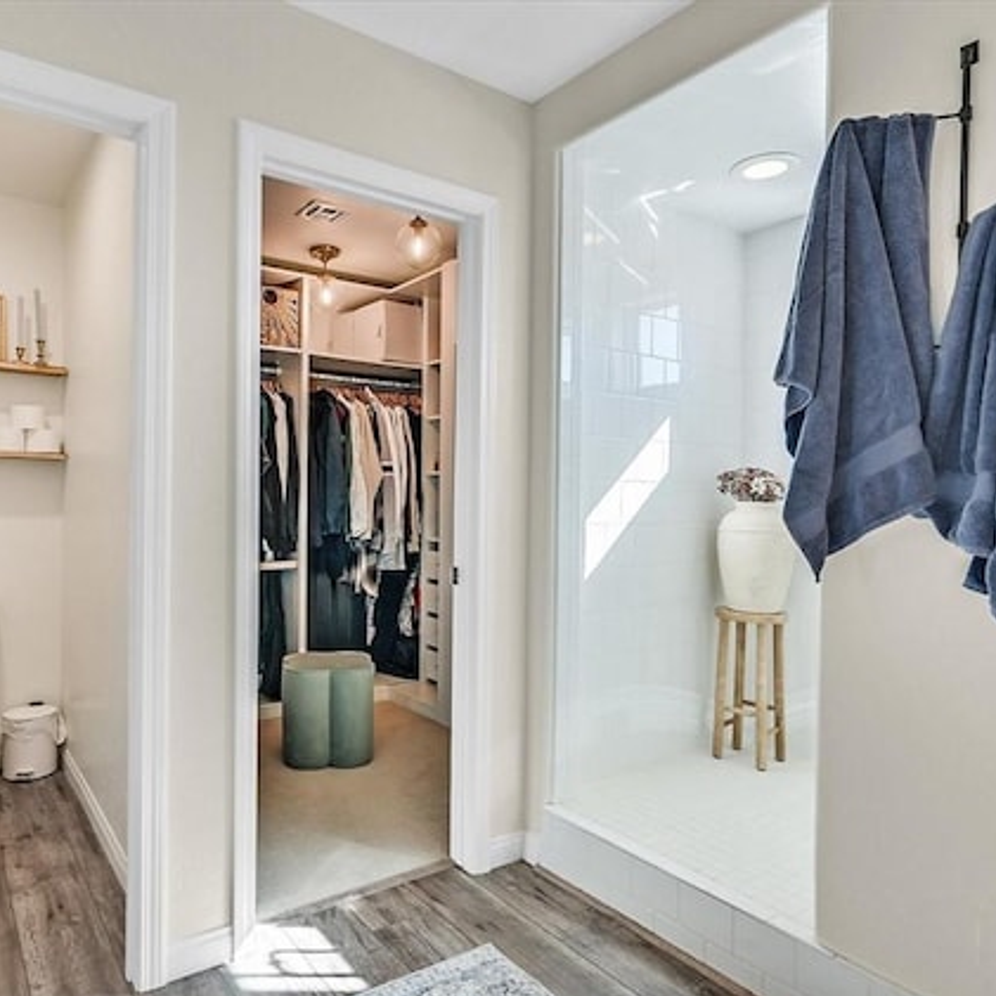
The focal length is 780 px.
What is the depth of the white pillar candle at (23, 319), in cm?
338.7
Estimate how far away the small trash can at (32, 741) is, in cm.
321.5
